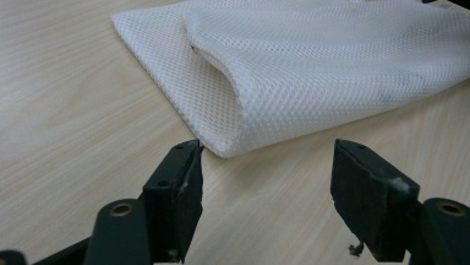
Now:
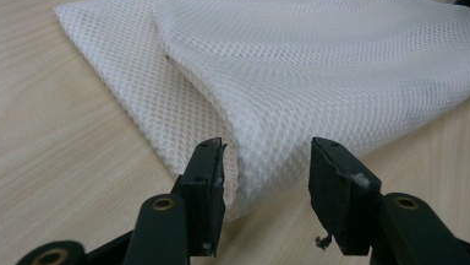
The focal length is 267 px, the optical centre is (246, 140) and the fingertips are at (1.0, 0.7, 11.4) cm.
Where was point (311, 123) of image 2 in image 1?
[298, 97]
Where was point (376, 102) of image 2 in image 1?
[358, 86]
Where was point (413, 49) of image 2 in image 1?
[398, 49]
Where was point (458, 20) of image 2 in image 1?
[445, 25]
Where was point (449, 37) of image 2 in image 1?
[434, 39]
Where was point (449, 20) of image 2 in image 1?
[437, 25]
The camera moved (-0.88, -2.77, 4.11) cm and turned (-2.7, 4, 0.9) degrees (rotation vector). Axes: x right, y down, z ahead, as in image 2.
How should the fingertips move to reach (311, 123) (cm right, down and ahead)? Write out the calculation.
Match in image 1: (298, 97)
Lens distortion: small
With the camera's turn undone = (298, 97) rotated by (2.7, -4, -0.9) degrees = (278, 84)
Parallax in y = 84 - 123 = -39 px
Pixels from centre = 84 - 140 = -56 px
Depth = (focal length * move down - pixels from centre * move ahead) / parallax = (267 * (-2.77) - (-56) * 4.11) / (-39) = (-739.59 - (-230.16)) / (-39) = -509.43 / (-39) = 13.1 cm
Right of the camera = (x - centre x) * depth / focal length = (311 - 246) * 13.1 / 267 = 3.2 cm
Down from the camera = (y - centre y) * depth / focal length = (123 - 140) * 13.1 / 267 = -0.8 cm
Offset = (right, down, depth) - fingertips = (3.2, -0.8, 13.1) - (1.0, 0.7, 11.4) = (2.2, -1.5, 1.7) cm
Between the fingers? no
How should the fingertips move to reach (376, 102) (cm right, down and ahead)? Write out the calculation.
Match in image 1: (358, 86)
Lens distortion: small
With the camera's turn undone = (358, 86) rotated by (2.7, -4, -0.9) degrees = (337, 73)
Parallax in x = 337 - 376 = -39 px
Pixels from centre = 337 - 246 = 91 px
Depth = (focal length * move right - pixels from centre * move ahead) / parallax = (267 * (-0.88) - 91 * 4.11) / (-39) = (-234.96 - 374.01) / (-39) = -608.97 / (-39) = 15.6 cm
Right of the camera = (x - centre x) * depth / focal length = (376 - 246) * 15.6 / 267 = 7.6 cm
Down from the camera = (y - centre y) * depth / focal length = (102 - 140) * 15.6 / 267 = -2.2 cm
Offset = (right, down, depth) - fingertips = (7.6, -2.2, 15.6) - (1.0, 0.7, 11.4) = (6.6, -2.9, 4.2) cm
Between the fingers? no
